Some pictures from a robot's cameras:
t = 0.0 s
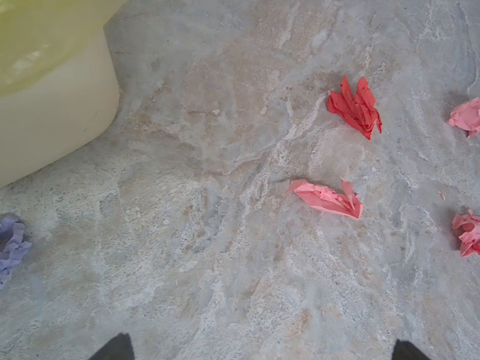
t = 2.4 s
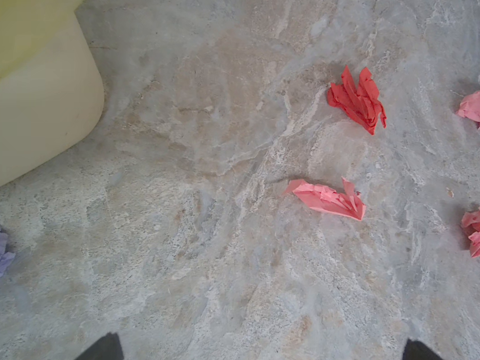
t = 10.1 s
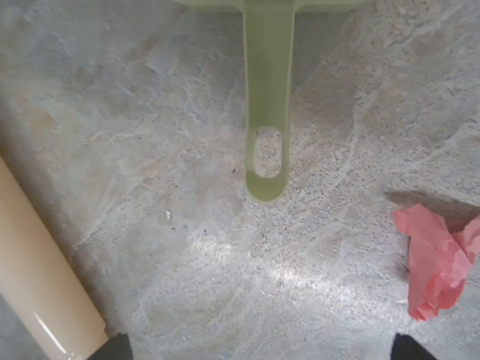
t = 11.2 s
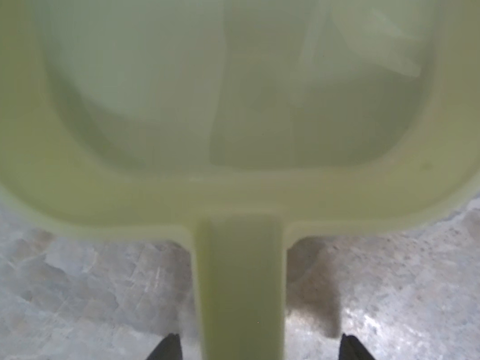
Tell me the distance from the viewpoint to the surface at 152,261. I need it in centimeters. 9.9 cm
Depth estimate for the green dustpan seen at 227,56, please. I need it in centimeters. 8.2 cm
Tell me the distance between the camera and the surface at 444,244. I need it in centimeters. 9.0 cm
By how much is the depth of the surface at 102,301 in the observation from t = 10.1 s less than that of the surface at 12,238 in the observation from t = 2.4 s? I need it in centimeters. 6.3 cm
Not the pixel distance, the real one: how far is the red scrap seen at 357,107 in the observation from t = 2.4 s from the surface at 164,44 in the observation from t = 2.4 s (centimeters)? 21.8 cm
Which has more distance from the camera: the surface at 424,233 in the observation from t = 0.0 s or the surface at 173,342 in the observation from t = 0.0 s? the surface at 424,233 in the observation from t = 0.0 s
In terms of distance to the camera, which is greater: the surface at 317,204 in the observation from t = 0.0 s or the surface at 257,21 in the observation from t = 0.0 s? the surface at 257,21 in the observation from t = 0.0 s
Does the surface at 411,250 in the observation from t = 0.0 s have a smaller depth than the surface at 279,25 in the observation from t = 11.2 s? nope
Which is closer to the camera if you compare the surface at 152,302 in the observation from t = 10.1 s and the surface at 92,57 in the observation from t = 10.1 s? the surface at 92,57 in the observation from t = 10.1 s
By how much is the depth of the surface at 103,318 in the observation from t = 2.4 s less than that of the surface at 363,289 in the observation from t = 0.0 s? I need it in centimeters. 4.8 cm
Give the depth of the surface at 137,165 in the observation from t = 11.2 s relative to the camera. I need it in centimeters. 9.2 cm
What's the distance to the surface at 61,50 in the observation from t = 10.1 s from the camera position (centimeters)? 16.5 cm
